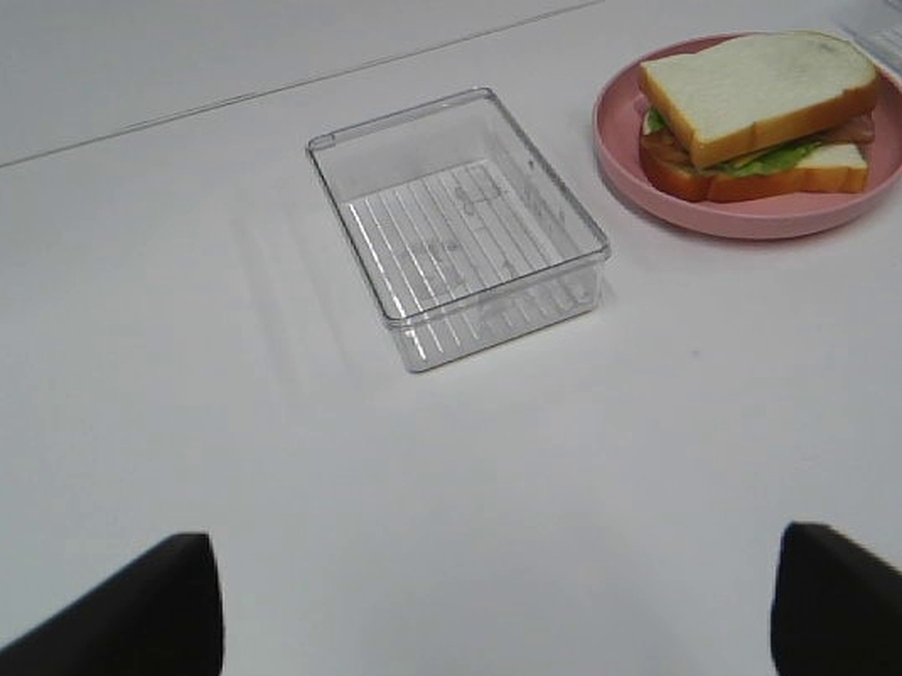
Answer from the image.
Is the plate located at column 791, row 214 inside 280 mm of the manipulator's finger tips? Reply YES or NO.
Answer: NO.
